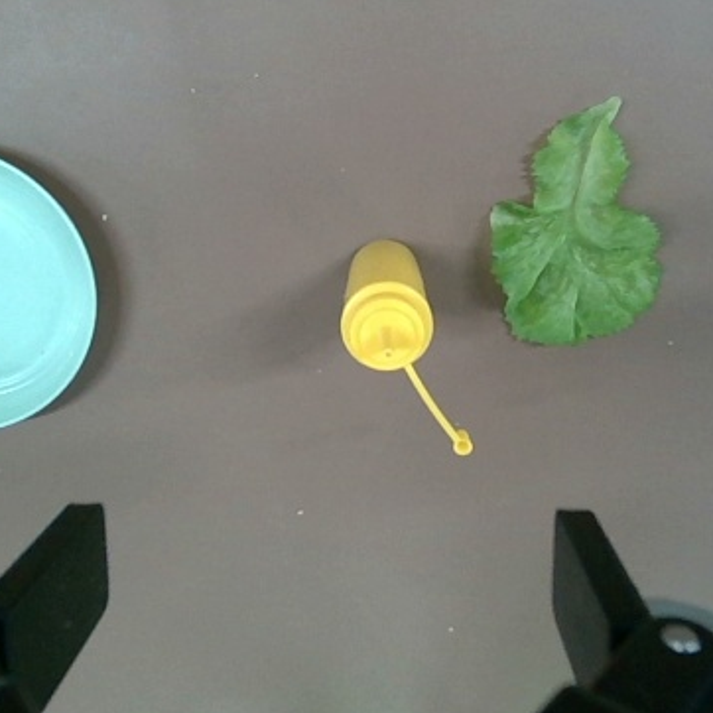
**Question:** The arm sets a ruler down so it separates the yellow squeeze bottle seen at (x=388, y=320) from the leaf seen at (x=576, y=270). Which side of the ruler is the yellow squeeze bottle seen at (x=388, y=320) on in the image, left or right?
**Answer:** left

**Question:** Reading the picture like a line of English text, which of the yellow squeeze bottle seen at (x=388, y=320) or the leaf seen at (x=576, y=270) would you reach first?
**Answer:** the yellow squeeze bottle

